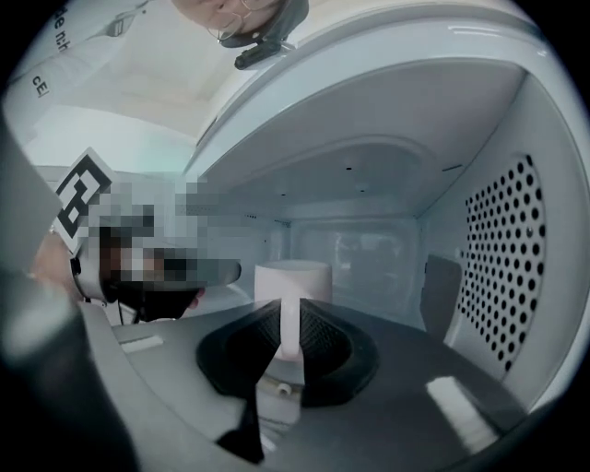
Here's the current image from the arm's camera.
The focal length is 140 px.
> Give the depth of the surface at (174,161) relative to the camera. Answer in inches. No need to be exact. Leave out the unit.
73
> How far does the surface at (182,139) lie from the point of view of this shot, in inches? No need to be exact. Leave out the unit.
74
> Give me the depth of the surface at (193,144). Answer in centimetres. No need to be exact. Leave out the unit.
204
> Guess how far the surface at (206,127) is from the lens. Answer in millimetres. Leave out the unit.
1869
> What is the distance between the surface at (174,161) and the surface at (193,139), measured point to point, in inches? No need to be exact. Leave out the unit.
23
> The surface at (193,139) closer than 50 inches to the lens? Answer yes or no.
No.
